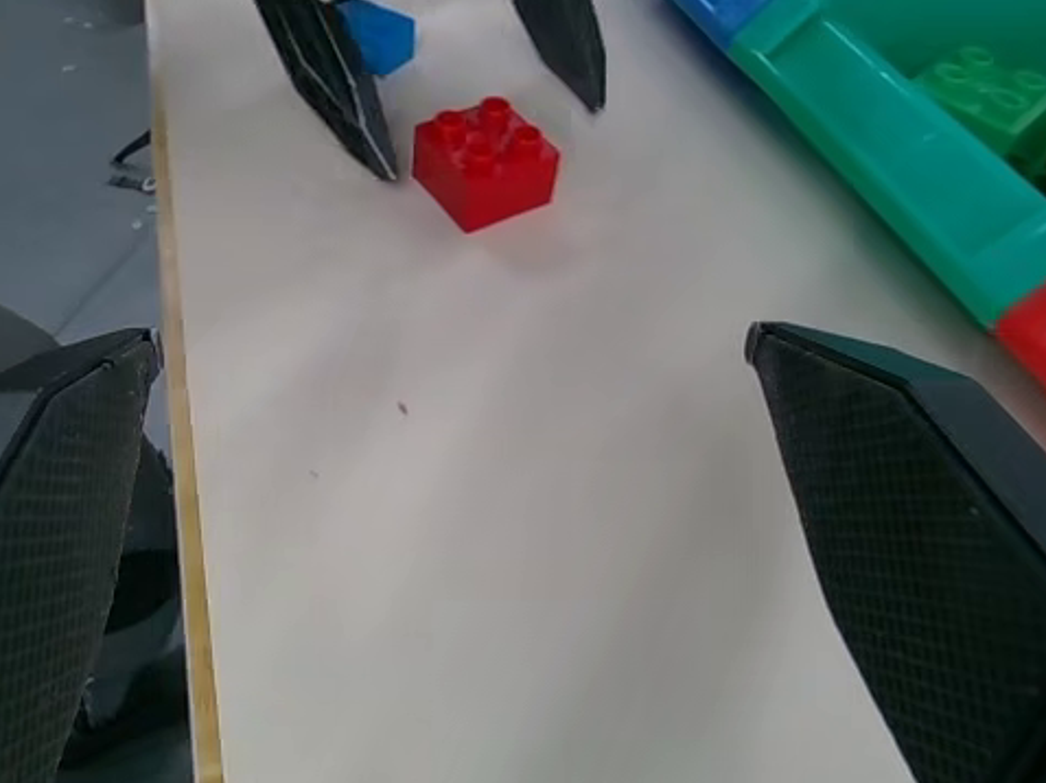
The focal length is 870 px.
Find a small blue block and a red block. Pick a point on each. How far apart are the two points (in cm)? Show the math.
Small blue block: pixel (384, 33), depth ≈ 28.7 cm
Red block: pixel (486, 165), depth ≈ 23.8 cm
Offset across the image ≈ 5.9 cm
Depth offset = 28.7 - 23.8 = 4.9 cm
Total distance = sqrt(offset across the image^2 + depth offset^2) = sqrt(5.9^2 + 4.9^2) = 7.7 cm
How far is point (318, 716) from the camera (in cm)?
16.1
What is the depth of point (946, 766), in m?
0.068
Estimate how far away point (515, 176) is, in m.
0.245
